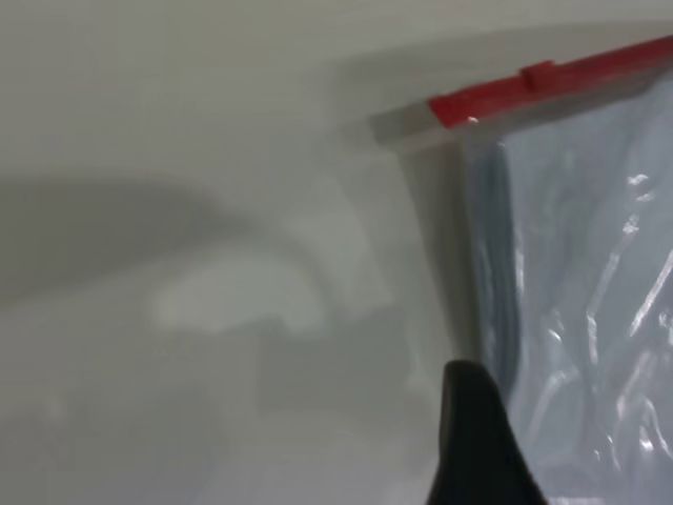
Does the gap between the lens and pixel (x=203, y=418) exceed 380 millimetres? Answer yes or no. No
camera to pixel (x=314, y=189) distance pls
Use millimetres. 199 millimetres
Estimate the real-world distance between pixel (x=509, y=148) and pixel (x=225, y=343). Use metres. 0.114 metres
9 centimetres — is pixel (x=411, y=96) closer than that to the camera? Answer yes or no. No
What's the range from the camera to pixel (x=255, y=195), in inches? 7.5 inches
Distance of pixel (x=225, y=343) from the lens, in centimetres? 18.5 centimetres
